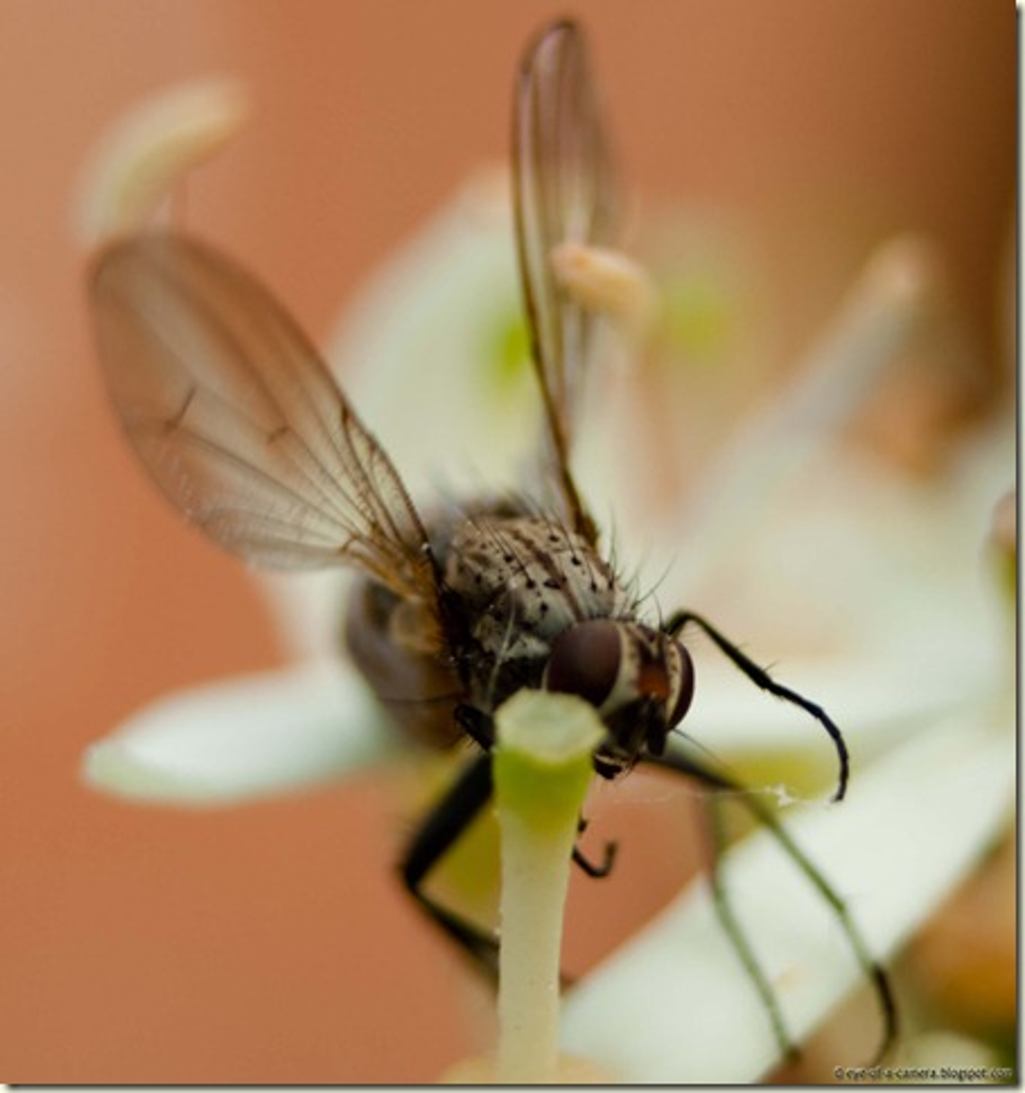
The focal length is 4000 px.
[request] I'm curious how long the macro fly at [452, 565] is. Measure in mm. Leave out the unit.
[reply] 13
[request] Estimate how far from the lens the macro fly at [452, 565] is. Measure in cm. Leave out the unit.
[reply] 5.0
